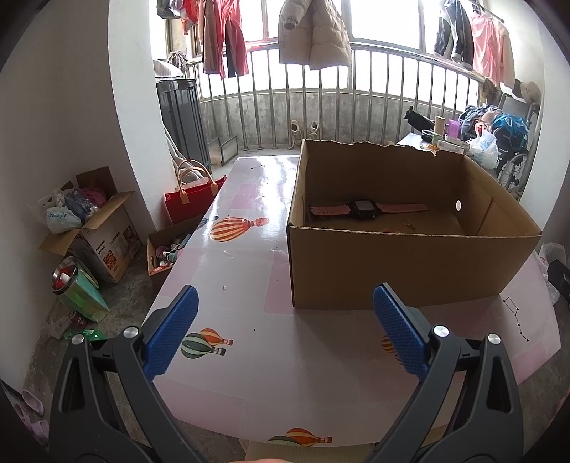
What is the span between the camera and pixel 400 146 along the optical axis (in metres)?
0.298

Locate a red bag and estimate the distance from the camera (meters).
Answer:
(192, 199), 0.948 meters

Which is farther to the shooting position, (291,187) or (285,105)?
(285,105)

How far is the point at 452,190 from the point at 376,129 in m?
1.745

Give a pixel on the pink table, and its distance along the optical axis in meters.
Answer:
(249, 374), 0.168 meters

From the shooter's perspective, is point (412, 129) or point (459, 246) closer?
point (459, 246)

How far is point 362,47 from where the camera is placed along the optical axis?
1.282 metres

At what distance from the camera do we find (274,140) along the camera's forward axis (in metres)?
2.000

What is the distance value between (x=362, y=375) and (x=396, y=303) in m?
0.129

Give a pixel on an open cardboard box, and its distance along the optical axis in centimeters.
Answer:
[392, 267], 16.2 centimeters

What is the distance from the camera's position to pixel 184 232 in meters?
0.982

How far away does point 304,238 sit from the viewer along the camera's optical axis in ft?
0.511

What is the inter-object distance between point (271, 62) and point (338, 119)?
80.0cm

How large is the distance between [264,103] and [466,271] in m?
2.044

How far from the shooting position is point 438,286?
0.576 feet

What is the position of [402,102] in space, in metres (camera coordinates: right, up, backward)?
(1.035, 1.124, -1.535)

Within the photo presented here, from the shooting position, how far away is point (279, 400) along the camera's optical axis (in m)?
0.147

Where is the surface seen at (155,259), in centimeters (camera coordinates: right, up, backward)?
(-59.8, -14.7, -86.0)

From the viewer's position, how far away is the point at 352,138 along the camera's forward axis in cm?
186.9

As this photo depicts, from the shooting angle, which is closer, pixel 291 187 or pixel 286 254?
pixel 286 254
